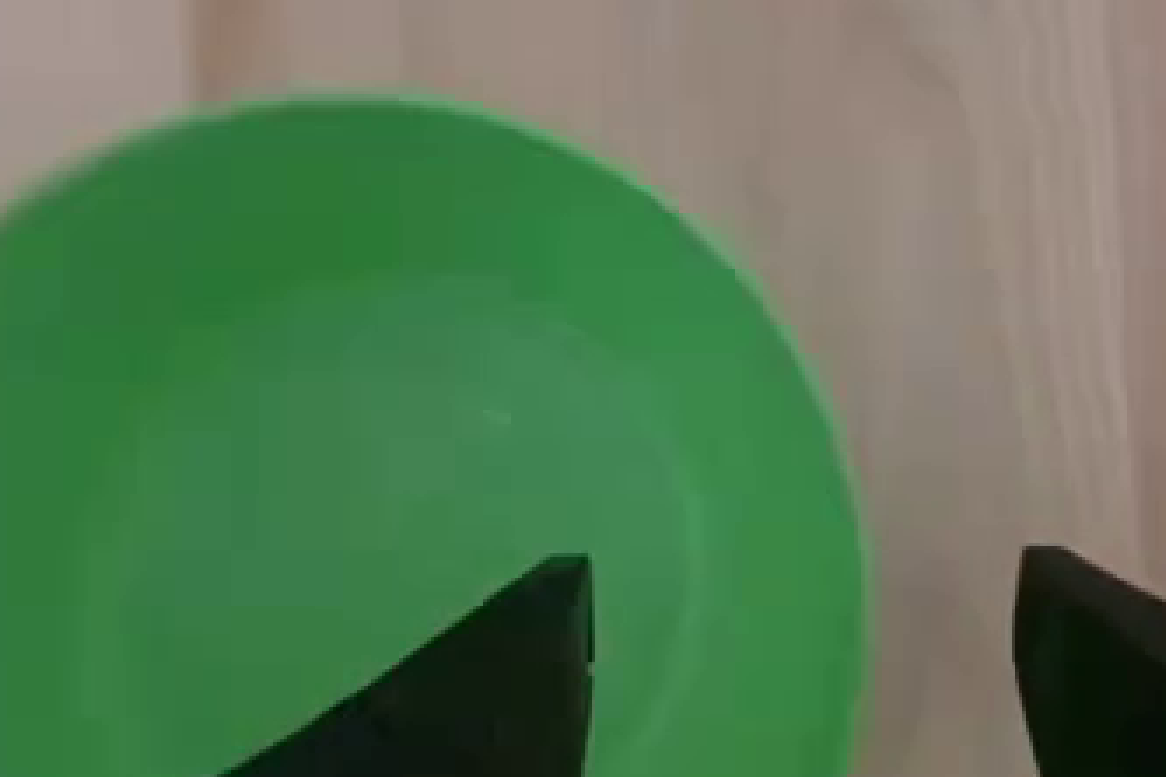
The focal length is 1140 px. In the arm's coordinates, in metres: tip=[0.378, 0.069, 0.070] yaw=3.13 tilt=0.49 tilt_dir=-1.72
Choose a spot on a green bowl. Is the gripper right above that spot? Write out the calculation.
Green bowl: at (341, 362)
Going straight down, the gripper lands at: (746, 579)
Offset right in the picture ~ -0.056 m
Offset up in the picture ~ 0.029 m
Picture right, in the arm's axes = (cos(yaw), sin(yaw)) = (cos(3.13), sin(3.13)) = (-1.000, 0.012)
Picture up, in the arm's axes = (-sin(yaw), cos(yaw)) = (-0.012, -1.000)
Move = offset right * picture right + offset up * picture up = -0.056 * (-1.000, 0.012) + 0.029 * (-0.012, -1.000) = (0.056, -0.030) m
Goal = tip + move = (0.378, 0.069) + (0.056, -0.030) = (0.434, 0.039) m
Distance to move = sqrt(0.056**2 + (-0.030)**2) = 0.064 m
Lined up (within 0.02 m)? 0.064 >= 0.02, so no
